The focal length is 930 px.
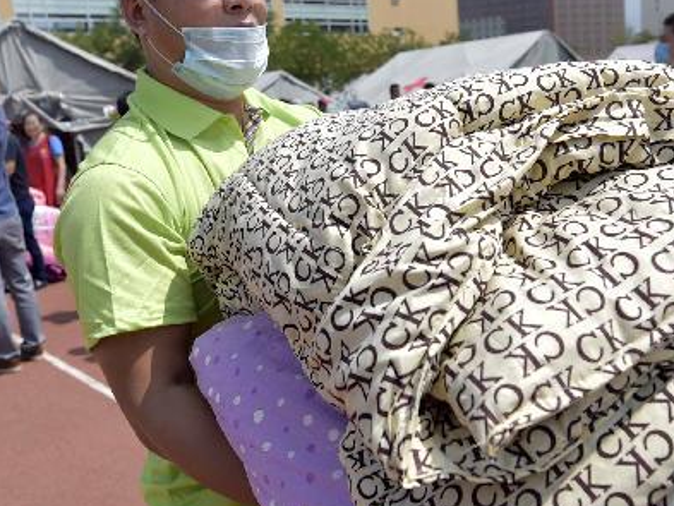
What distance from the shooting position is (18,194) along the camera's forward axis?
32.7ft

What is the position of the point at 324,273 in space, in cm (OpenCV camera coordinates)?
(-1, 2, 109)

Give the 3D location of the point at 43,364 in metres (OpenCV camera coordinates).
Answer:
(-2.33, 0.90, 7.58)

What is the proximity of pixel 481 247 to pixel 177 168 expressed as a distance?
795mm

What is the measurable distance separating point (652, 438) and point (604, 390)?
0.07 metres

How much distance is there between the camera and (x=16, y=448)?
224 inches

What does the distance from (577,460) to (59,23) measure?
54.8 m

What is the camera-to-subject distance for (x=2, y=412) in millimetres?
6444

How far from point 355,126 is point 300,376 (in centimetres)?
34

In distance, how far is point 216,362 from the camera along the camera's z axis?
1.34 metres

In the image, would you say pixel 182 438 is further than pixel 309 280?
Yes

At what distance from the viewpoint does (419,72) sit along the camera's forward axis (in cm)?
2060

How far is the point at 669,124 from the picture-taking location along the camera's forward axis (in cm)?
113

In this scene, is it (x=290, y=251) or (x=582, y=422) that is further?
(x=290, y=251)

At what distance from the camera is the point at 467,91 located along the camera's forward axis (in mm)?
1156

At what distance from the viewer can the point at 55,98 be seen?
13.9 meters

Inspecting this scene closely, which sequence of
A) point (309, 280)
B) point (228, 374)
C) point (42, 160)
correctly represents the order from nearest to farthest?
point (309, 280)
point (228, 374)
point (42, 160)

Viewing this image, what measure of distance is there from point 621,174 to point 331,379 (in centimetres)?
43

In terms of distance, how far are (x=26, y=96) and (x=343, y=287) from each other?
13435 mm

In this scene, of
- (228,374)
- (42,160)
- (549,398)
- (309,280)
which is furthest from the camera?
(42,160)

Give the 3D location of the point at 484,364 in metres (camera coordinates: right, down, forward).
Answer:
(0.15, 0.11, 0.92)

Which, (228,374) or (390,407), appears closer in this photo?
(390,407)

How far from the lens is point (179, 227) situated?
1590mm
